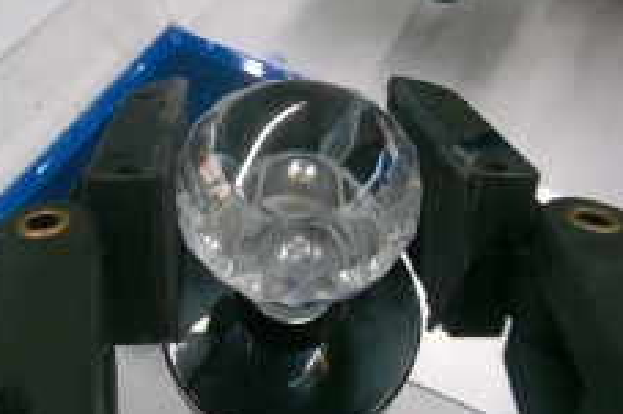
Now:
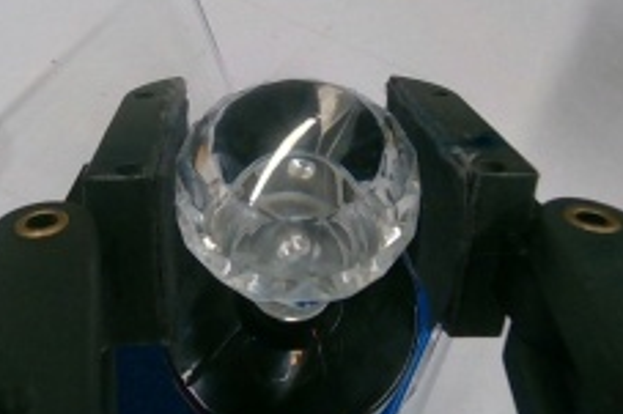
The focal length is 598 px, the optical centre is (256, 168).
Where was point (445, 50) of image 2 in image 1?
out of view
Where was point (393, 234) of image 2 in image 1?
moved
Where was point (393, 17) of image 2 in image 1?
out of view
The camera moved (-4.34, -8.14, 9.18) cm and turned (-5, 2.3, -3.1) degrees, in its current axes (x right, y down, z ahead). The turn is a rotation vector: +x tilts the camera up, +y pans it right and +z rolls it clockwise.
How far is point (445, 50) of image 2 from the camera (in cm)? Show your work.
Same point in image 1: out of view, so can't triangulate
Depth ≈ 24.2 cm
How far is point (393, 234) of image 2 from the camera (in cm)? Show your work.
Same point in image 1: it moved, so can't triangulate
Depth ≈ 8.6 cm
